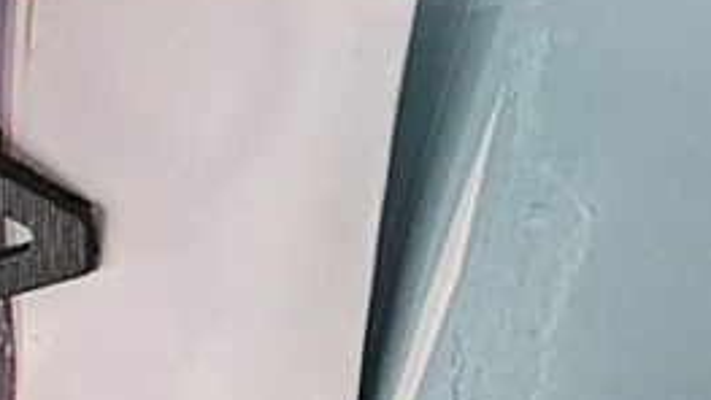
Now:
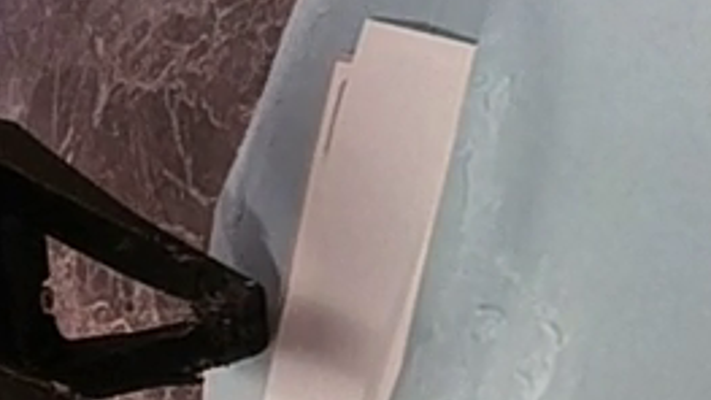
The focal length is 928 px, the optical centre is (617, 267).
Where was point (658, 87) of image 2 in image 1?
out of view
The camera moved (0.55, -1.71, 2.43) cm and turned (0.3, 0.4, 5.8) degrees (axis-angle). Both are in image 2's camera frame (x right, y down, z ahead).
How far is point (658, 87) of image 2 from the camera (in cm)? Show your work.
In image 1: out of view, so can't triangulate
Estimated depth: about 12.1 cm
